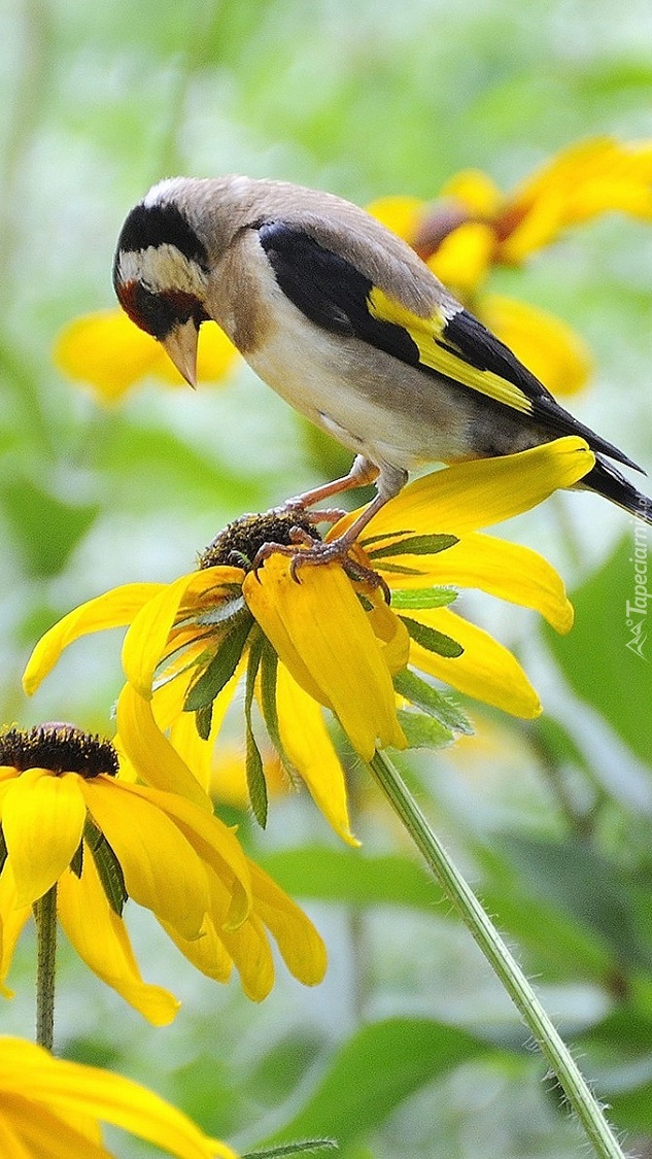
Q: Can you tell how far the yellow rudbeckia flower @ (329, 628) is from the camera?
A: roughly 38.9 cm
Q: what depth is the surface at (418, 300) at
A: roughly 43.4 cm
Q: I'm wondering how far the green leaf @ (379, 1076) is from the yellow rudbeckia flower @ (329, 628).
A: roughly 13.2 cm
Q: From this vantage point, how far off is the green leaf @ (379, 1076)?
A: roughly 47.6 cm
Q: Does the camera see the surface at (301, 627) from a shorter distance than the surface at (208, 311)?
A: yes
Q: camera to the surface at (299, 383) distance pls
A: roughly 43.5 cm
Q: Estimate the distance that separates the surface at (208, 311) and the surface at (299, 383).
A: roughly 3.7 cm
